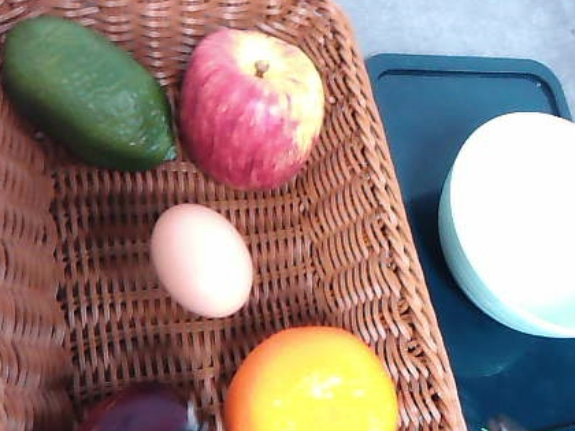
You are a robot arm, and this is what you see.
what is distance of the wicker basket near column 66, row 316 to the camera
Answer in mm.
Roughly 296 millimeters from the viewpoint.
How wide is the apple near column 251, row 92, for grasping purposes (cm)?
6.7 centimeters, roughly.
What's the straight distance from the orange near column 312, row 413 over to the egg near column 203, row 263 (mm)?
Roughly 85 millimeters in a straight line.
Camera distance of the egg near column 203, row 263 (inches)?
Looks like 11.2 inches.
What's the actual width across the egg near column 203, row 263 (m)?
Approximately 0.045 meters.
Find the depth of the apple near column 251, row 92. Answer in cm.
Estimated at 28.4 centimeters.
